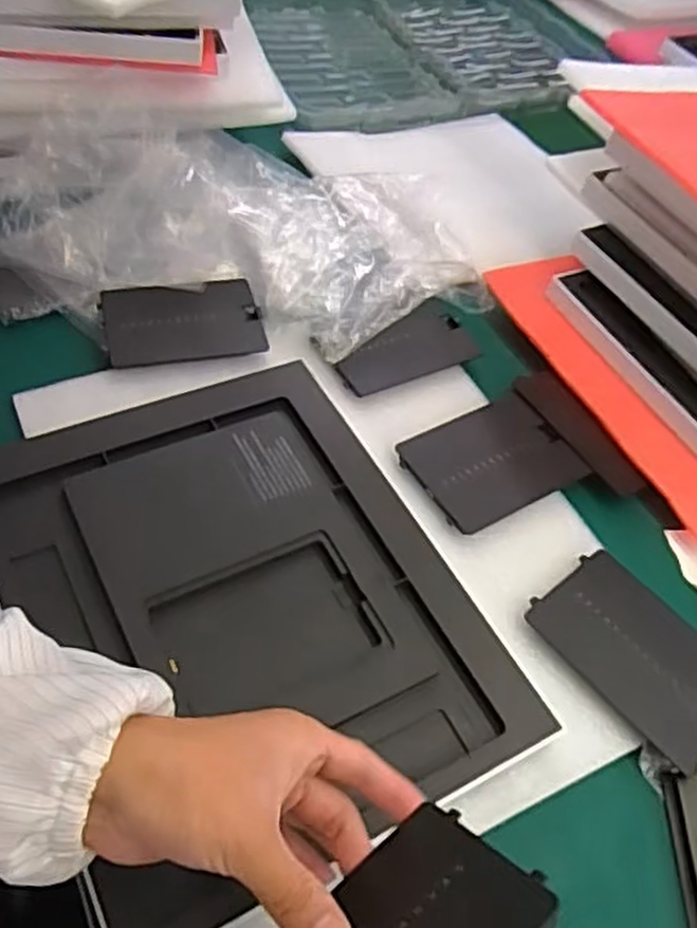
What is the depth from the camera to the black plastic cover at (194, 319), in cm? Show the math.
Opposite edges: (101, 331), (261, 315)
Physical span across the line of sight: about 12.4 cm
Apparent span = sqrt((261 - 101)^2 + (331 - 315)^2) = 161 px
Focal length: about 780 px
Depth = focal length * physical span / apparent span = 780 * 12.4 / 161 = 60.1 cm
